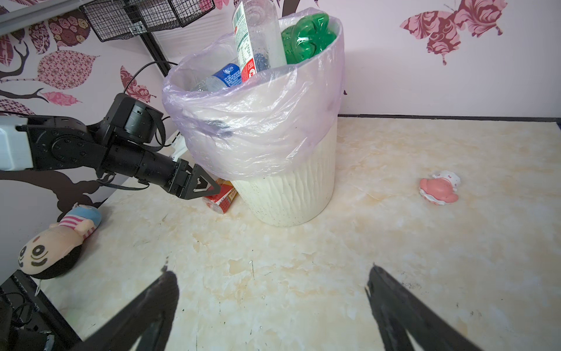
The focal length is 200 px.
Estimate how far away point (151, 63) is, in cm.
75.2
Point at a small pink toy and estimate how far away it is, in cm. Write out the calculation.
Position in the image: (437, 189)
Edges: (440, 171), (440, 204)
Apparent span = 204 − 171 = 33 px
Real span ≈ 6.2 cm
Distance from the camera = focal length × real span / apparent span = 200 × 6.2 / 33 = 37.6 cm
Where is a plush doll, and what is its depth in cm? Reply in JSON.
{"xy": [49, 255], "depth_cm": 45.1}
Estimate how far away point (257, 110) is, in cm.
20.7
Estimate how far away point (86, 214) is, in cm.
53.9
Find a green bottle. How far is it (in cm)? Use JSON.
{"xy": [306, 38], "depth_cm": 27.0}
